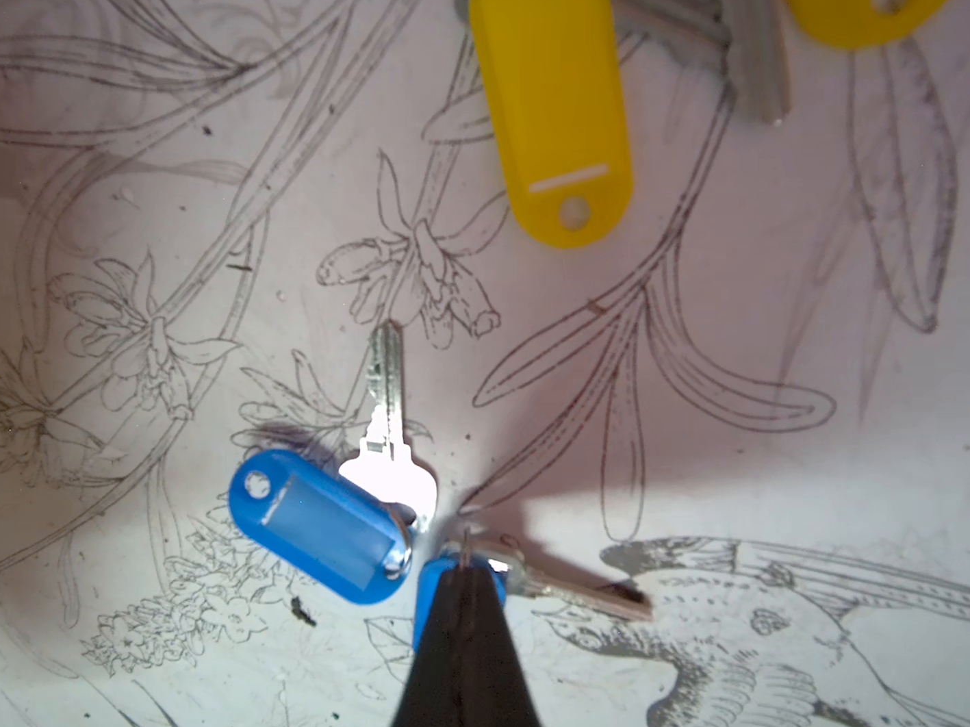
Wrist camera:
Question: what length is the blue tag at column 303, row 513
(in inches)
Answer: 2 inches

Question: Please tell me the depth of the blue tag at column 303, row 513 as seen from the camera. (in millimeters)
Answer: 114 millimeters

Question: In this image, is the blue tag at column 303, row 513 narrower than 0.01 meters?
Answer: no

